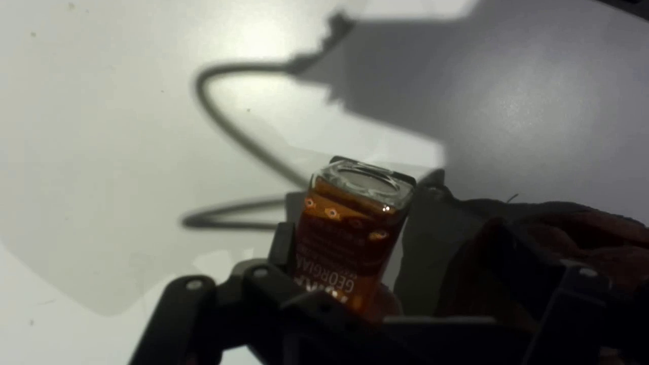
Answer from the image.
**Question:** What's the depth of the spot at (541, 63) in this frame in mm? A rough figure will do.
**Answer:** 181 millimeters

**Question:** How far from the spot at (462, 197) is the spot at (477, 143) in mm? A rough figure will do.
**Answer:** 31 millimeters

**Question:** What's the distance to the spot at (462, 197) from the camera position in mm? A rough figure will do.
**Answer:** 203 millimeters

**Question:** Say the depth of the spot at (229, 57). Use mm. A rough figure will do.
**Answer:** 185 millimeters

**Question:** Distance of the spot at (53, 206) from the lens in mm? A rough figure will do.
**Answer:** 212 millimeters

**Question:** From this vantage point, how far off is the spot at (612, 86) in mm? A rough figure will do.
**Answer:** 183 millimeters

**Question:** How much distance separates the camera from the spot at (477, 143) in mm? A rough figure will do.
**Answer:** 194 millimeters

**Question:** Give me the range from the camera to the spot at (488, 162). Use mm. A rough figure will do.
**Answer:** 197 millimeters

